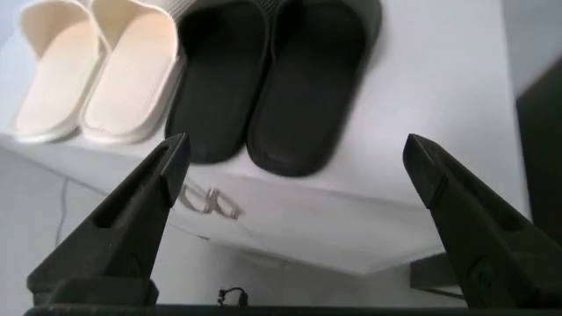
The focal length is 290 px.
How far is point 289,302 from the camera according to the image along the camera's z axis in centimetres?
85.8

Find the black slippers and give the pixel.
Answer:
(263,89)

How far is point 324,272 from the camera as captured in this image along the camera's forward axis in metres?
0.870

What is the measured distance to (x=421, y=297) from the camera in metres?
0.801

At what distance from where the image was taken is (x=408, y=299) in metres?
0.808

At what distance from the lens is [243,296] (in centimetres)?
86.9

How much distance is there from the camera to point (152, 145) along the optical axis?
0.287 metres

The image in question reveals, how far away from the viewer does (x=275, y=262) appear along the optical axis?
2.949 ft
